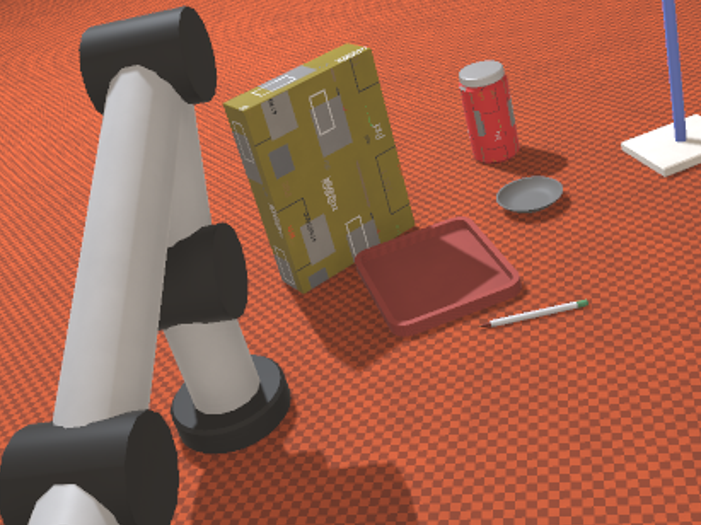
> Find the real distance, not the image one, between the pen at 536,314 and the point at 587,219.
Somewhere around 0.22 metres.
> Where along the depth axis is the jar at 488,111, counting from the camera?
Looks like 1.39 metres.
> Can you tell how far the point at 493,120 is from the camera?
It's roughly 1.40 metres from the lens.
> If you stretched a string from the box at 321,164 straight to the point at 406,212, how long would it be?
The distance is about 0.17 metres.
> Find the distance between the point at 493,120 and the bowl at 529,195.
Roughly 0.14 metres.
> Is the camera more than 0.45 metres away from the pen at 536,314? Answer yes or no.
yes
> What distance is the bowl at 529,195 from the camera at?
The camera is 1.33 metres from the bowl at 529,195.
